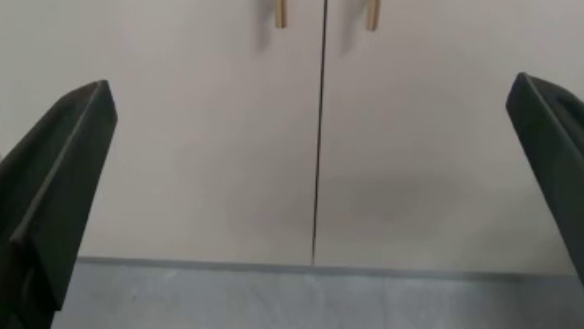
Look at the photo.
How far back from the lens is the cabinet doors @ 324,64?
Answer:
58.7 centimetres
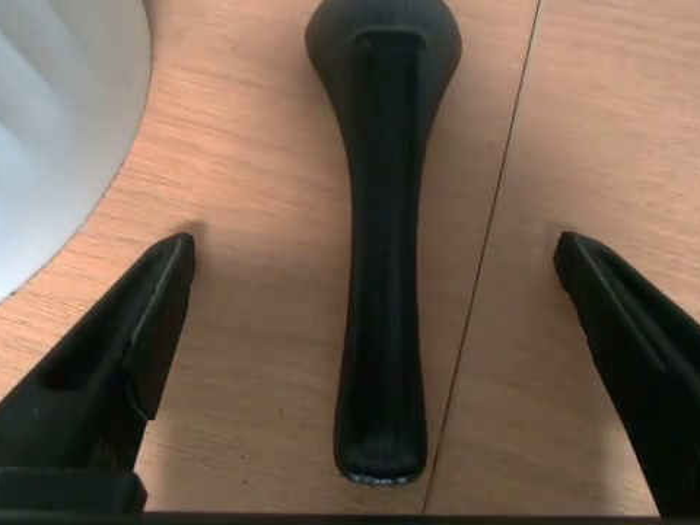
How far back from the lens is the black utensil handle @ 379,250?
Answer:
10.5 centimetres
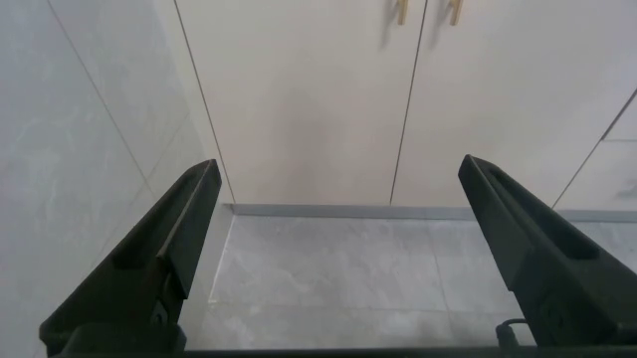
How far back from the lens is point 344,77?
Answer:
54.9 centimetres
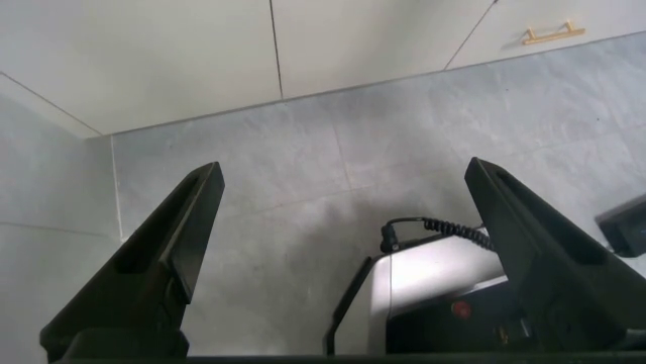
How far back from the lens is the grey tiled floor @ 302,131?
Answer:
77.4 centimetres
